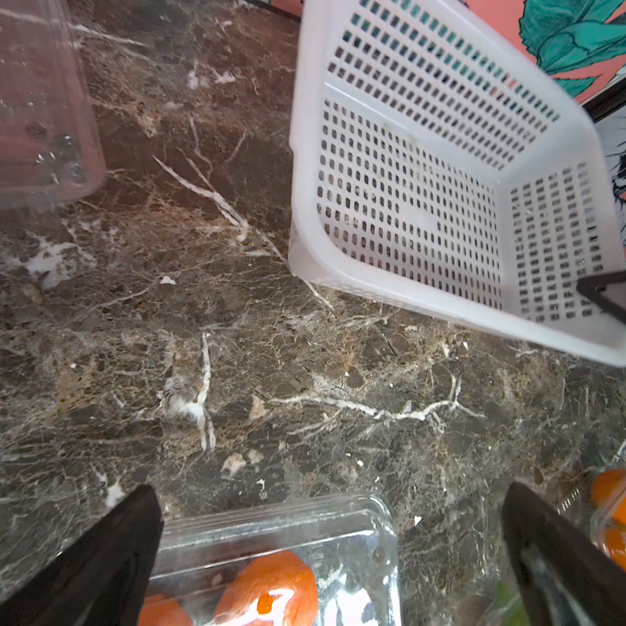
[INFO] hand-frame displacement to the white perforated basket at (453, 203): right 144 mm, up 3 mm, forward 344 mm
[INFO] vertical aim offset for the orange at (272, 590), gripper frame: down 119 mm
[INFO] the orange at (272, 590) left/right from fingers: left 29 mm
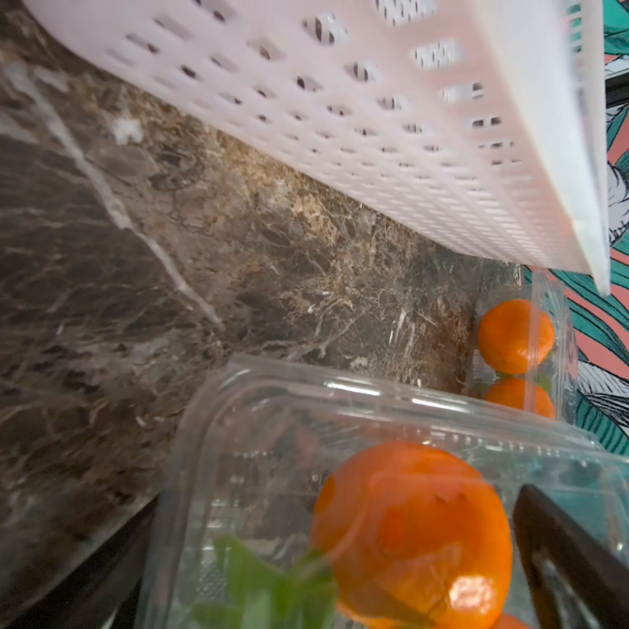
[INFO] hand-frame displacement to the white perforated basket at (436, 106): right 19 mm, up 90 mm, forward 20 mm
[INFO] the orange at (502, 339) left/right from fingers: right 138 mm
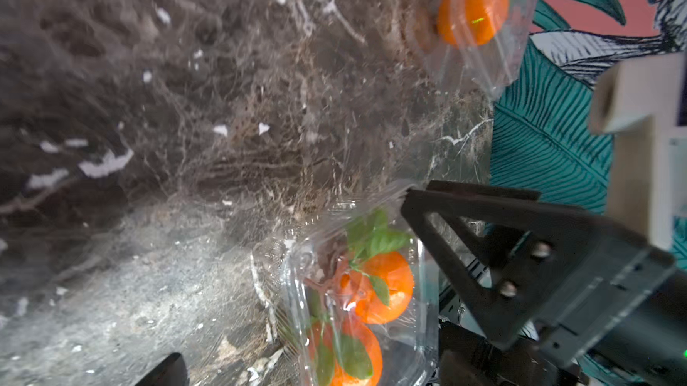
[INFO] hand-frame displacement to the orange at (485, 25): right 157 mm, up 128 mm, forward 217 mm
